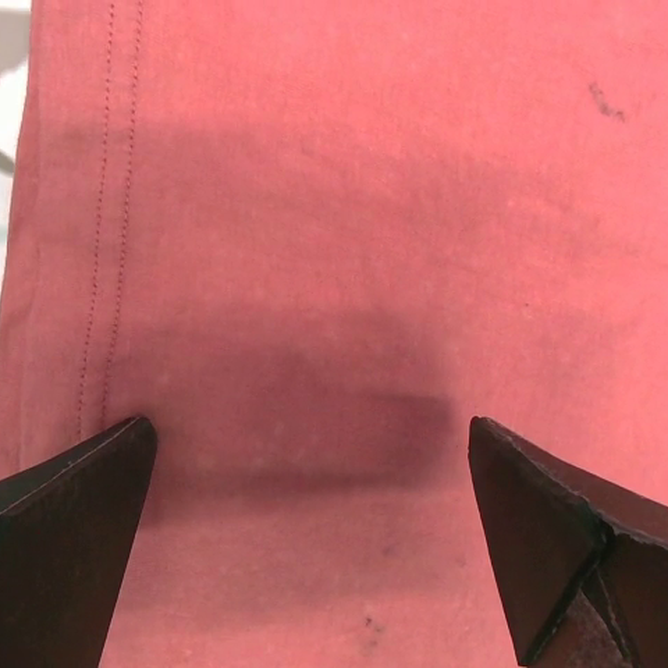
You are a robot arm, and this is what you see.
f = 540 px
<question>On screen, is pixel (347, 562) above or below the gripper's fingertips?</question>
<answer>below</answer>
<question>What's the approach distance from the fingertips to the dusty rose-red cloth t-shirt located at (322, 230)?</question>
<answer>38 millimeters</answer>
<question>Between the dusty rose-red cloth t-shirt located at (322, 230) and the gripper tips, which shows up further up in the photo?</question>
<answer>the dusty rose-red cloth t-shirt located at (322, 230)</answer>
